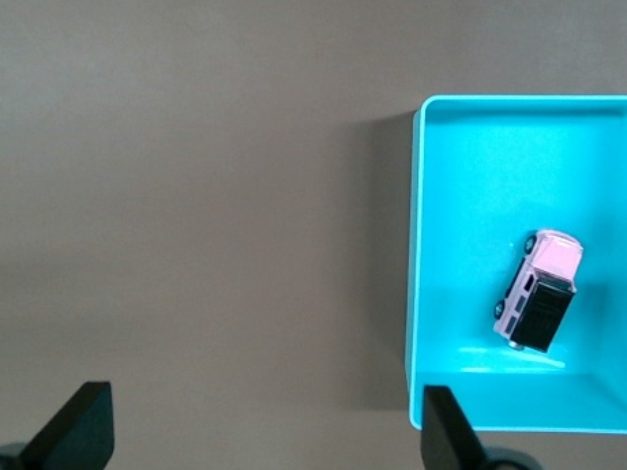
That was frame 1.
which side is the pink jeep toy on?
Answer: right
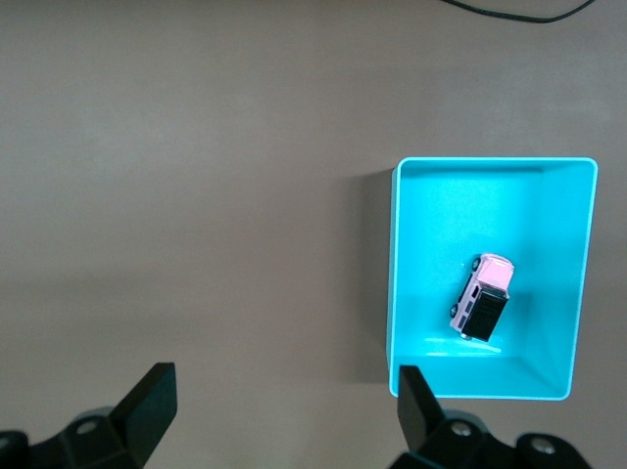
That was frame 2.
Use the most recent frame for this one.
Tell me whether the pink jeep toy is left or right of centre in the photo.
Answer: right
